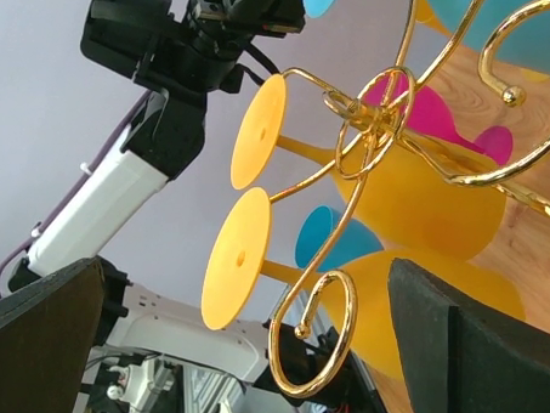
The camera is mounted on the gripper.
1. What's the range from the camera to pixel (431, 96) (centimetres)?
58.3
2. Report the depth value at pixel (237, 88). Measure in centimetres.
49.1
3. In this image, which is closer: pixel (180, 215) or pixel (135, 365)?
pixel (180, 215)
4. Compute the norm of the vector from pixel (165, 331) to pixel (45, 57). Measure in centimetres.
45.0
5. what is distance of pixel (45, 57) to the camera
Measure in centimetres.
76.1
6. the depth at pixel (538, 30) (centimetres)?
28.0
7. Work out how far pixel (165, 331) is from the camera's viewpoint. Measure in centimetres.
60.8
